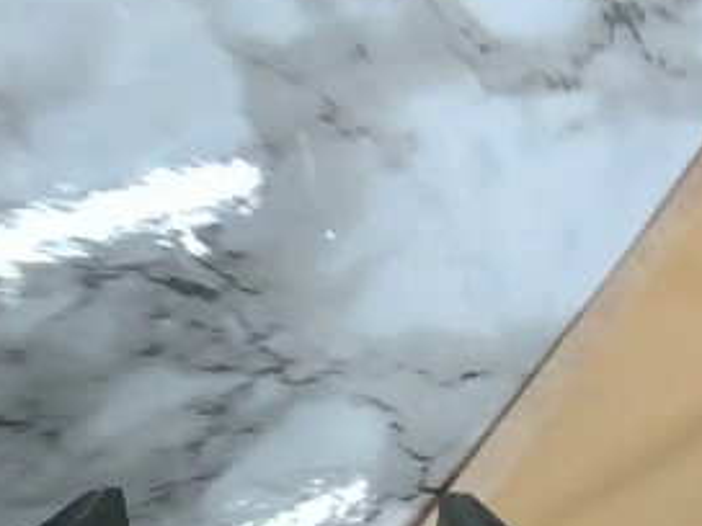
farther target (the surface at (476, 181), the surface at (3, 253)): surface at (476, 181)
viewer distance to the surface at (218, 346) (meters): 0.19
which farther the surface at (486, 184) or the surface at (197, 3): surface at (486, 184)
